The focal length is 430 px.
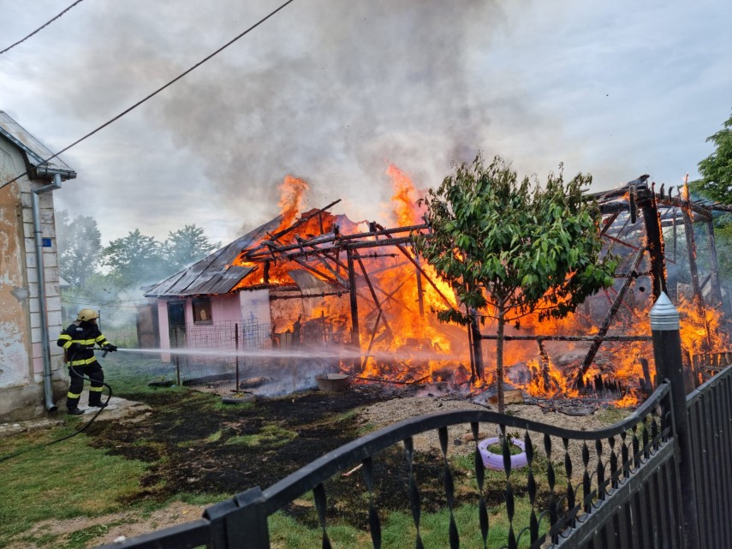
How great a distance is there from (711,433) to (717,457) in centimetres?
32

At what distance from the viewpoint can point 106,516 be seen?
16.5 feet

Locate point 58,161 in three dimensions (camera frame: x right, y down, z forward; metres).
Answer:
(-7.24, -2.66, 10.04)

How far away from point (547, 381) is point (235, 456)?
262 inches

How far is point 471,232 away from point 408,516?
3.62 metres

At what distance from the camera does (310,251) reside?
13.1m

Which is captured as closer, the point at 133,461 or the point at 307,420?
the point at 133,461

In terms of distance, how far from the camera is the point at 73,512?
5.11 meters

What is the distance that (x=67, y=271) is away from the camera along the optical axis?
52562 millimetres

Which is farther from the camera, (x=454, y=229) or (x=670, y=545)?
(x=454, y=229)

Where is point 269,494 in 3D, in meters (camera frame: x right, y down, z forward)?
(-0.25, 0.57, 1.10)

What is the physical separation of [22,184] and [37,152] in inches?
31.8

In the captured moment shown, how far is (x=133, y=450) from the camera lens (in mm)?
7402

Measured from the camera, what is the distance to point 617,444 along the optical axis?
592cm

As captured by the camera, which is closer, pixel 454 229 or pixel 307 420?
pixel 454 229

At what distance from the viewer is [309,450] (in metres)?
6.92

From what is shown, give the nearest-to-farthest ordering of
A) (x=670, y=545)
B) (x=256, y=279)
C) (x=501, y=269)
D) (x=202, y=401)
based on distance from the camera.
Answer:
(x=670, y=545) → (x=501, y=269) → (x=202, y=401) → (x=256, y=279)

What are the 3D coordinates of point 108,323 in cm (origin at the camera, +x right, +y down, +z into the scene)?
(-1733, 328, 2866)

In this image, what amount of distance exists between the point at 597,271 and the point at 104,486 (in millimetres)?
7207

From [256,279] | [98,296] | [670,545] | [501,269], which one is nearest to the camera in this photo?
[670,545]

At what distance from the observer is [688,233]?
11164mm

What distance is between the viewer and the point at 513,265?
5473mm

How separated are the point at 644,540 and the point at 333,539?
9.13 feet
